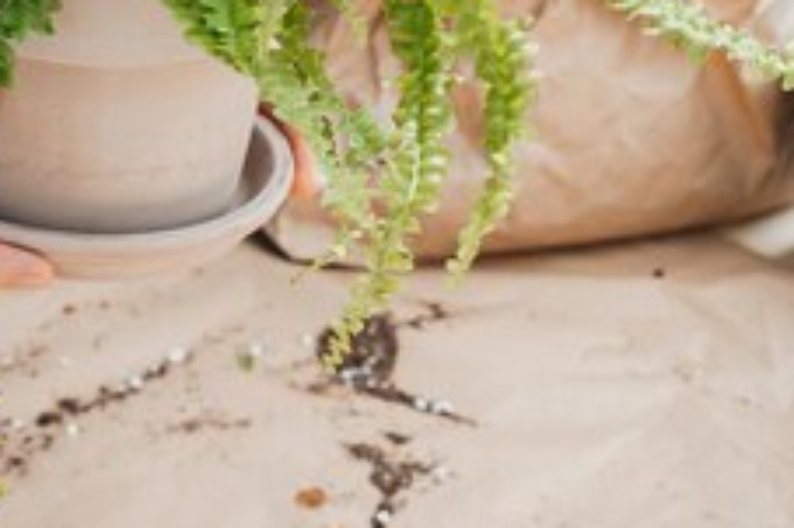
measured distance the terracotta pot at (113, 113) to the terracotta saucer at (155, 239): 0.06 m
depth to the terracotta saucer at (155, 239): 1.39 m
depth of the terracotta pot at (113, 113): 1.37 m
